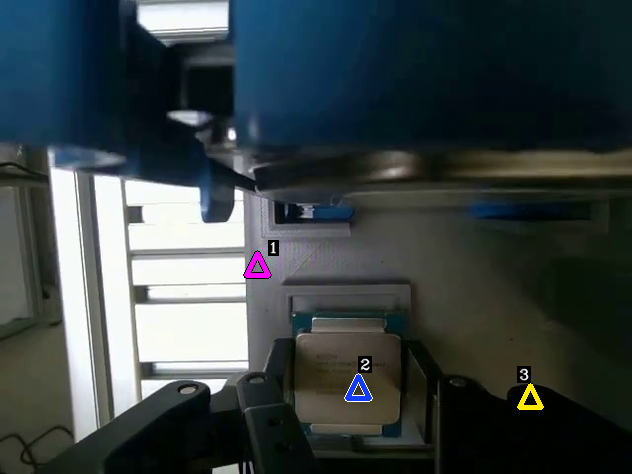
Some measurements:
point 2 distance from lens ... 13.8 centimetres
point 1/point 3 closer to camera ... point 3
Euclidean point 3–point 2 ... 5.9 centimetres
